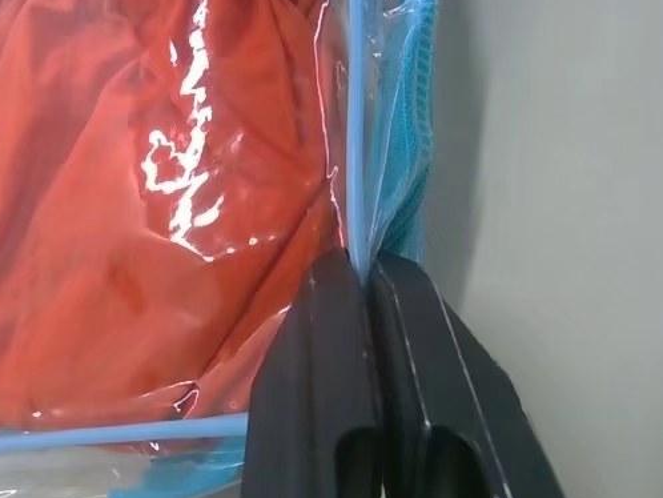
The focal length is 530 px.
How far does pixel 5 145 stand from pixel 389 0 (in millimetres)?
98

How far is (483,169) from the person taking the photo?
0.12 m

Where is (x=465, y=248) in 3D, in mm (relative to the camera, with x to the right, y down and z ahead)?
(30, 0, 121)

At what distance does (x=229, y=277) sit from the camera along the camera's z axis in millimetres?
100

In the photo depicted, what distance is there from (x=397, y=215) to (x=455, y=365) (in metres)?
0.03

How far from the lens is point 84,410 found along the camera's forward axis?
0.11 metres

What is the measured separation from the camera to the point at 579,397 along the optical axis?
0.350 feet

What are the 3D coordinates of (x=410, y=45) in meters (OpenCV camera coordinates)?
(0.015, -0.038, 0.098)

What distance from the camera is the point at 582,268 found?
11.2 cm

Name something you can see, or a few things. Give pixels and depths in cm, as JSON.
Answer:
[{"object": "pouch", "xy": [400, 109], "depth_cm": 9.5}]

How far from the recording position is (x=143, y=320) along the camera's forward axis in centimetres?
10.6

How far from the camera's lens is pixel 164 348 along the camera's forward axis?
0.341 ft

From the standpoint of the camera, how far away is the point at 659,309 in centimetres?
10.5

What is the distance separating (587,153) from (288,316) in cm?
8.2

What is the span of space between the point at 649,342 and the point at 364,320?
0.07 m
